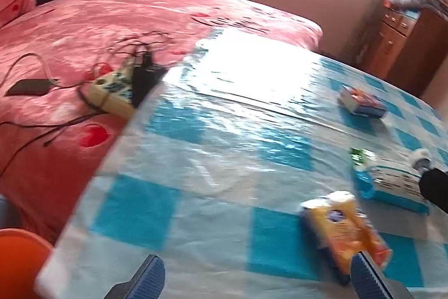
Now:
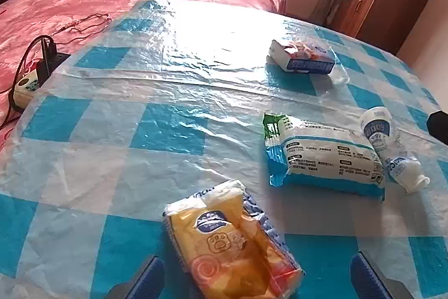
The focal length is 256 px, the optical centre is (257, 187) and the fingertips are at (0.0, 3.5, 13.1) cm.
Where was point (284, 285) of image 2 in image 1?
[382, 259]
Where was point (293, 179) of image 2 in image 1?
[377, 194]
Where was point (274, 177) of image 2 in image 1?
[365, 192]
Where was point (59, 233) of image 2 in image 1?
[211, 217]
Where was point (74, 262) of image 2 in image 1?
[227, 240]
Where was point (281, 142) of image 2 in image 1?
[366, 168]
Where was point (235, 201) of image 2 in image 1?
[349, 204]
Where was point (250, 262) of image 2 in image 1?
[362, 243]
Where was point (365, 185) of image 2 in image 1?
[418, 203]
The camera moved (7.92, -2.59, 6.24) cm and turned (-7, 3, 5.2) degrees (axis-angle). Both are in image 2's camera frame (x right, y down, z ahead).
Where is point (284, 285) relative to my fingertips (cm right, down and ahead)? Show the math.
In image 1: (382, 259)
Lens distortion: too large to triangulate
Depth ≈ 12.7 cm
Right of the camera ≈ 1.5 cm
Down from the camera ≈ 5.2 cm
From the fingertips = (right, down, depth) - fingertips = (1.5, 5.2, 12.7) - (0.0, 3.5, 13.1) = (1.5, 1.7, -0.4) cm
Between the fingers? maybe
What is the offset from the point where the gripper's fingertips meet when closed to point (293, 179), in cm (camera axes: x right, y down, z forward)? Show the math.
In image 1: (377, 194)
Lens distortion: too large to triangulate
Depth ≈ 17.2 cm
Right of the camera = (x - centre x) * depth / focal length = (293 - 257) * 17.2 / 256 = 2.4 cm
Down from the camera = (y - centre y) * depth / focal length = (179 - 187) * 17.2 / 256 = -0.5 cm
From the fingertips = (right, down, depth) - fingertips = (2.4, -0.5, 17.2) - (0.0, 3.5, 13.1) = (2.4, -4.0, 4.1) cm
Between the fingers? no
